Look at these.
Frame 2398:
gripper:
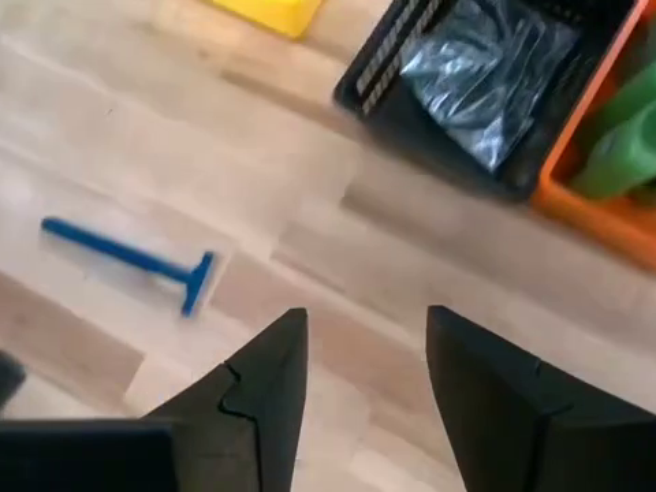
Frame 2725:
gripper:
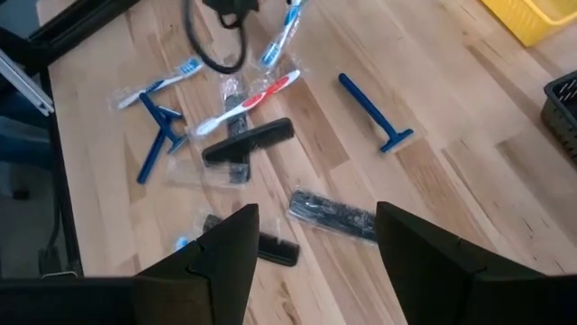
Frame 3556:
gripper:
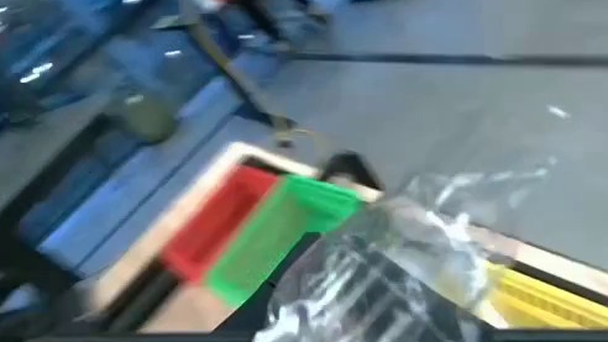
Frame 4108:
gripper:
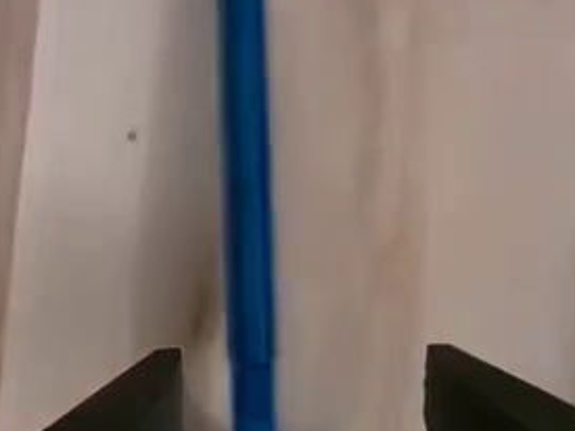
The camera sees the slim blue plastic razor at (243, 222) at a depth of 0.13 m.
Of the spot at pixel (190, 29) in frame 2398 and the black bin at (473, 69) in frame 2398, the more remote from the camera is the spot at pixel (190, 29) in frame 2398.
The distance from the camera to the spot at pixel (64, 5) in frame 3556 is 3.01 m.
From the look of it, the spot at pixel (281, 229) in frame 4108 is 0.14 m from the camera.
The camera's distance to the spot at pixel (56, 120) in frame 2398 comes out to 0.30 m.
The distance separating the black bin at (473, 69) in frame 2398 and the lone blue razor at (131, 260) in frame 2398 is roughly 0.24 m.
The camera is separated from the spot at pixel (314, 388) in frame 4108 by 0.14 m.
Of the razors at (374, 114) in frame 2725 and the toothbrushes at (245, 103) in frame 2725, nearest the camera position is the razors.
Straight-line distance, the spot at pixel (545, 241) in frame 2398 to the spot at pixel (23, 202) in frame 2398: 0.34 m.
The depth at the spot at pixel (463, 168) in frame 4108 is 0.15 m.
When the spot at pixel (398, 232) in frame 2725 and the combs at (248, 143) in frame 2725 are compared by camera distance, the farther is the combs at (248, 143) in frame 2725.
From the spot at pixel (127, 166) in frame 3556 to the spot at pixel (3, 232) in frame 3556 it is 2.80 m.
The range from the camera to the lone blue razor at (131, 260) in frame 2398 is 0.27 m.
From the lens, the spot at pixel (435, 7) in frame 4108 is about 0.15 m away.
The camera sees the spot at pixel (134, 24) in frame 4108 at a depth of 0.14 m.
